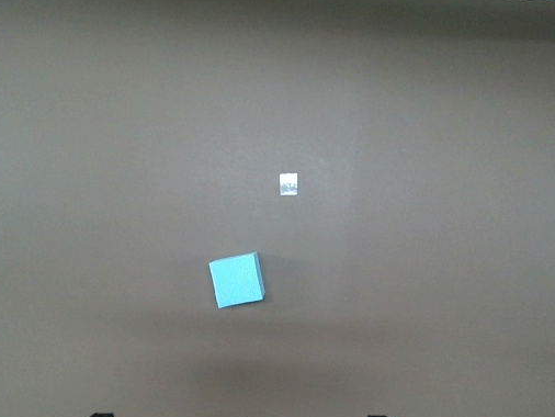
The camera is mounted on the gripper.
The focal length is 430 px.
1. Is the breadth of the blue block smaller than 3.7 centimetres? (Y/N)
N
